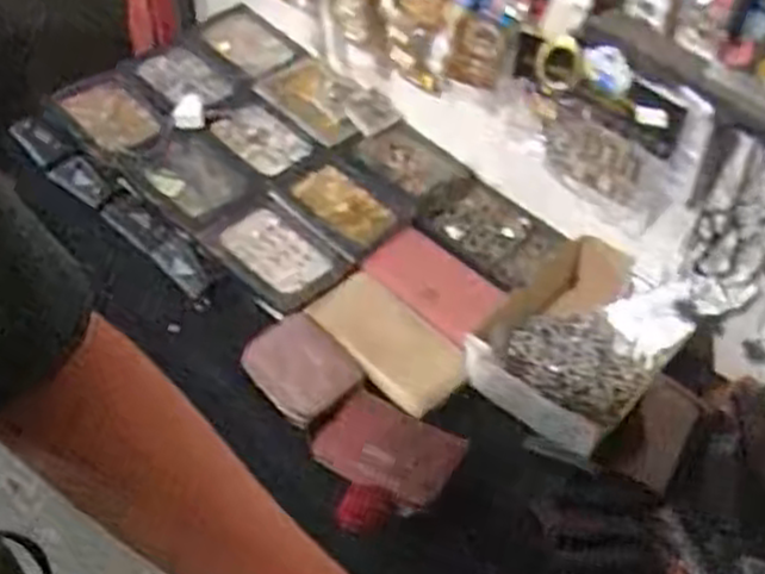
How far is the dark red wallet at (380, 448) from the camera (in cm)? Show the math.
Edge pixels: (328, 420), (448, 480)
Physical size ≈ 14.4 cm
Size in pixels = √((448 - 328)² + (480 - 420)²) = 134 px
Focal length ≈ 910 px
Distance = focal length · physical size / size in pixels = 910 · 14.4 / 134 = 97.8 cm
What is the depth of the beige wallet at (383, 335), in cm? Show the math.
Edge pixels: (336, 286), (447, 397)
Physical size ≈ 18.5 cm
Size in pixels = √((447 - 336)² + (397 - 286)²) = 157 px
Distance = focal length · physical size / size in pixels = 910 · 18.5 / 157 = 107.2 cm
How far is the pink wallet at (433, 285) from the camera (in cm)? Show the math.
Edge pixels: (382, 244), (483, 321)
Physical size ≈ 15.4 cm
Size in pixels = √((483 - 382)² + (321 - 244)²) = 127 px
Distance = focal length · physical size / size in pixels = 910 · 15.4 / 127 = 110.3 cm
